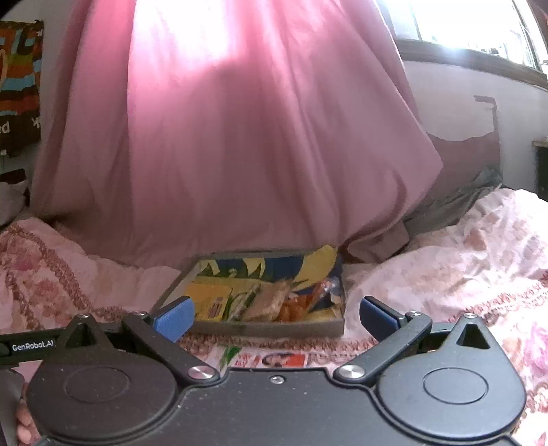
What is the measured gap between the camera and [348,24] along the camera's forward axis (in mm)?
438

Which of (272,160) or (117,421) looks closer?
(117,421)

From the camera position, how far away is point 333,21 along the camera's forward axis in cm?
44.7

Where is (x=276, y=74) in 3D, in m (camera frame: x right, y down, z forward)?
(0.000, -0.337, 0.460)

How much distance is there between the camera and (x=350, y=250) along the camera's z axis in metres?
0.577

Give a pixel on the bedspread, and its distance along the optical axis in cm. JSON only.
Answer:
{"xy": [445, 247], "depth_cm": 45.0}

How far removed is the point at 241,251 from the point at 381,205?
1.164 ft

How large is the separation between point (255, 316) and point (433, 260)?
0.342 meters

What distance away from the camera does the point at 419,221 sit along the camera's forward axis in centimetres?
59.3

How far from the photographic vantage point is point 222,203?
2.310ft

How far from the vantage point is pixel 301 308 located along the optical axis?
16.01 inches

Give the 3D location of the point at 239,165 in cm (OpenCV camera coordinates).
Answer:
(-10.1, -19.1, 66.3)

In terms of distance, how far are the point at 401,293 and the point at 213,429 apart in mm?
427

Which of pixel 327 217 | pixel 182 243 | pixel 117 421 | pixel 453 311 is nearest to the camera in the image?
pixel 117 421

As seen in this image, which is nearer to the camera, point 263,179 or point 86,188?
point 263,179

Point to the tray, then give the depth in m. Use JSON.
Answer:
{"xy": [274, 327], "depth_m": 0.373}

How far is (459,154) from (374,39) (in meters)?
0.405

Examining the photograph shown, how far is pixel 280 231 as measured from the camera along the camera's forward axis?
0.632 metres

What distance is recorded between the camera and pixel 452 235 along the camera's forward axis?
19.20 inches
